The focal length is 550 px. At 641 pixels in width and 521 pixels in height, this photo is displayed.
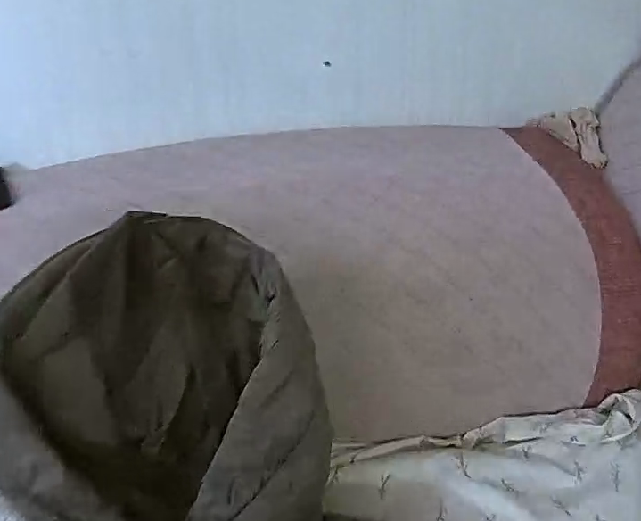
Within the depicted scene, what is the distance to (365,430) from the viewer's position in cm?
49.5

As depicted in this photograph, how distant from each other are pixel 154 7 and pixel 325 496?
1.805ft

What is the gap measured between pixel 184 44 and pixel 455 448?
528 mm

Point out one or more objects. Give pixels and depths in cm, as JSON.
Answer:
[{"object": "hood", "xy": [160, 376], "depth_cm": 40.6}, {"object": "pink bolster", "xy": [356, 268], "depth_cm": 48.4}]

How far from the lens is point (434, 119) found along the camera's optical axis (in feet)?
2.27

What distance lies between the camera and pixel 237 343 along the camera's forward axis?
1.393 feet

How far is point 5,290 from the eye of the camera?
0.46 m

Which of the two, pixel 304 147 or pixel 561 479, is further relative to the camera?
pixel 304 147

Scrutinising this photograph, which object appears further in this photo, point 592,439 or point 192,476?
point 592,439

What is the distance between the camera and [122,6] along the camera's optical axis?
55.2cm

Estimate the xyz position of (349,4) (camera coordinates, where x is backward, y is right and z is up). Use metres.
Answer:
(-0.597, 0.040, 0.306)

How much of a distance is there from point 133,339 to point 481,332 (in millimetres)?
311

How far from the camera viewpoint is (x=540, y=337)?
1.654 ft

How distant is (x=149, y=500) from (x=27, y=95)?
495 millimetres

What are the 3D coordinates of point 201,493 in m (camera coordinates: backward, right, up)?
(-0.399, -0.094, -0.184)

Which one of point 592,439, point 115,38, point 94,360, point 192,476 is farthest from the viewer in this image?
point 115,38

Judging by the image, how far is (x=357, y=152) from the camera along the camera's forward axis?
596 millimetres

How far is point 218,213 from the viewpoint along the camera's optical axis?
1.665ft
